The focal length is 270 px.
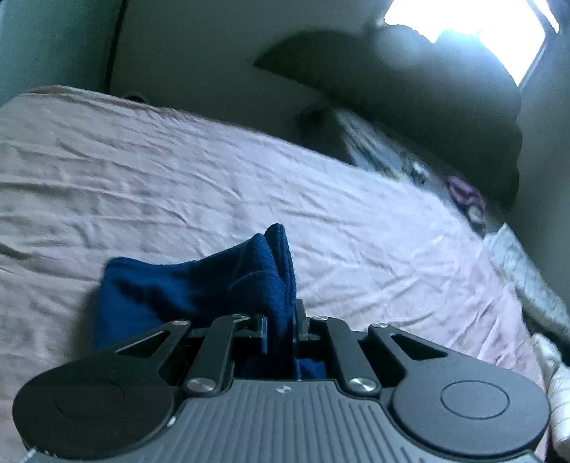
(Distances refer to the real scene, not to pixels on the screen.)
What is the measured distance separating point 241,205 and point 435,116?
1420 mm

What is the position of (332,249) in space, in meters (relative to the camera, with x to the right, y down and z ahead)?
(0.068, 0.026, 0.387)

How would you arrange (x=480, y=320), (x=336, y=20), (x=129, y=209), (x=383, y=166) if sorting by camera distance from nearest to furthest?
(x=129, y=209), (x=480, y=320), (x=383, y=166), (x=336, y=20)

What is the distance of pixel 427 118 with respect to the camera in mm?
1284

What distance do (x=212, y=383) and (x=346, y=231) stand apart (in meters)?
0.40

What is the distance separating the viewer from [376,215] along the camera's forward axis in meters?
0.52

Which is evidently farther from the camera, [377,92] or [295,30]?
[377,92]

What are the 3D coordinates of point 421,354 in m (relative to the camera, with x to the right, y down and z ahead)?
(0.043, 0.038, 0.072)

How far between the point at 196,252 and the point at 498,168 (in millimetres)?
2054

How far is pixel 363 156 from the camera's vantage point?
84.6 cm

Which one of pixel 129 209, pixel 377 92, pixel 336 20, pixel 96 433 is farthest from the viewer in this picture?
pixel 377 92

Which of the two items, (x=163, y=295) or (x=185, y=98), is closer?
(x=163, y=295)

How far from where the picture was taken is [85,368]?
54 millimetres

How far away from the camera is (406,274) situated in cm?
42.3

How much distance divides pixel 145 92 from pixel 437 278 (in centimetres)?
148.5

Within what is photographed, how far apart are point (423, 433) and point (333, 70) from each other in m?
1.39

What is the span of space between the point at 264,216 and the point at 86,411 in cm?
34.2

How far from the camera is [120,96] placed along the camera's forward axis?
1150mm

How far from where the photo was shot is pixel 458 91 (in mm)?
1152

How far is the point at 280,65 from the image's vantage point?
1123mm

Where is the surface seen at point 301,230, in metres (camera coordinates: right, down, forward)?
(0.024, -0.002, 0.388)

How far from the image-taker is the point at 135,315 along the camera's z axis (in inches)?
7.25

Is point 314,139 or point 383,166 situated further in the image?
point 314,139
